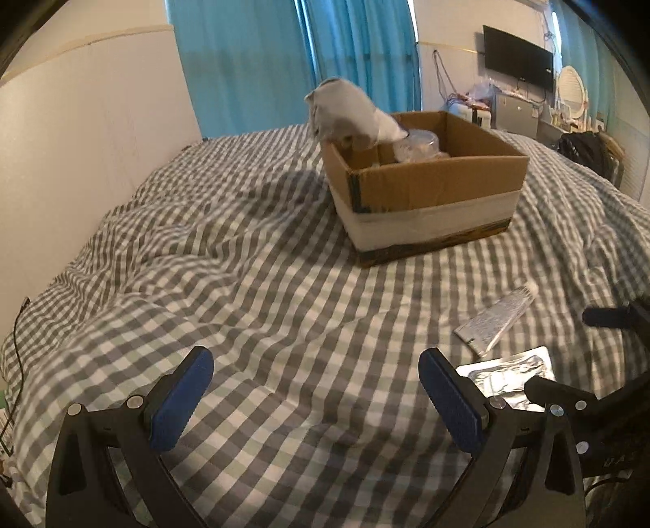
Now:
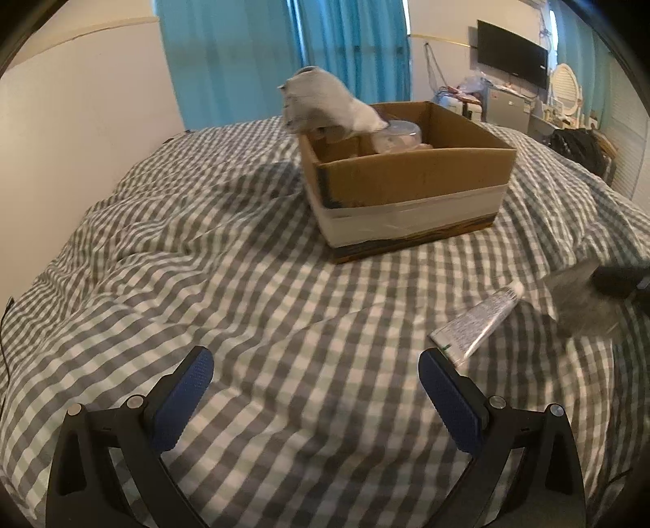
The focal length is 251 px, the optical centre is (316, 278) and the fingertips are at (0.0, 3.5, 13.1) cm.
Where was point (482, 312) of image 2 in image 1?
[501, 309]
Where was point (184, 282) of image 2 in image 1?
[214, 283]
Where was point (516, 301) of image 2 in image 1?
[531, 299]
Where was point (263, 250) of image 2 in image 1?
[292, 254]
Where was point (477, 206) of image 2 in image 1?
[493, 212]
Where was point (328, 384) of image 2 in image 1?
[363, 378]
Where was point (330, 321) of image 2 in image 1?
[361, 320]
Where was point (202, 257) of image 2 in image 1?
[230, 261]
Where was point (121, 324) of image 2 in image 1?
[154, 322]
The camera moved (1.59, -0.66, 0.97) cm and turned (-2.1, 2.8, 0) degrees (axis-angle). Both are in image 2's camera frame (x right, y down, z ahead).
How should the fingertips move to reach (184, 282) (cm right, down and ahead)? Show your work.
Same point in image 1: (214, 283)
Lens distortion: too large to triangulate
Depth ≈ 20.8 cm
Right of the camera ≈ -12.2 cm
Down from the camera ≈ 0.4 cm
Offset = (right, down, depth) - fingertips = (-12.2, 0.4, 20.8) - (0.0, 3.5, 13.1) = (-12.2, -3.1, 7.7) cm
Between the fingers? no
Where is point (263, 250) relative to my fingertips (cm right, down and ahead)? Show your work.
Same point in image 1: (292, 254)
Lens distortion: too large to triangulate
Depth ≈ 24.2 cm
Right of the camera ≈ -5.3 cm
Down from the camera ≈ -2.7 cm
Offset = (right, down, depth) - fingertips = (-5.3, -2.7, 24.2) - (0.0, 3.5, 13.1) = (-5.3, -6.2, 11.1) cm
Between the fingers? no
